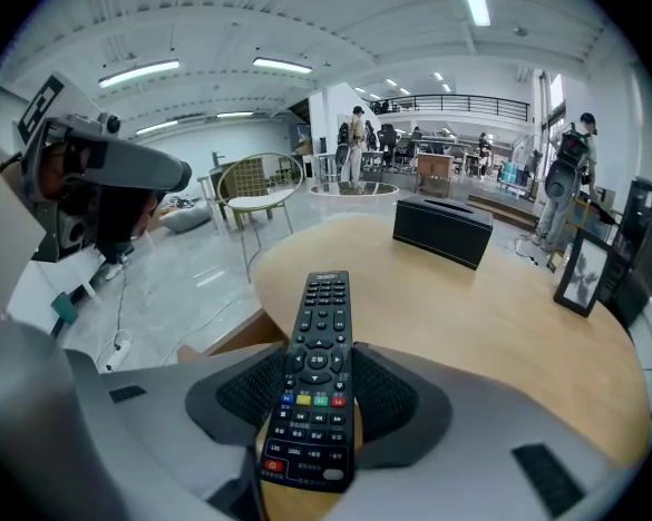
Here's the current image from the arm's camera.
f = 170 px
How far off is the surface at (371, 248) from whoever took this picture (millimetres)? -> 362
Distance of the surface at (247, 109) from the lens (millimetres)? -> 3951
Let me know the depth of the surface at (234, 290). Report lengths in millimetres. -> 994
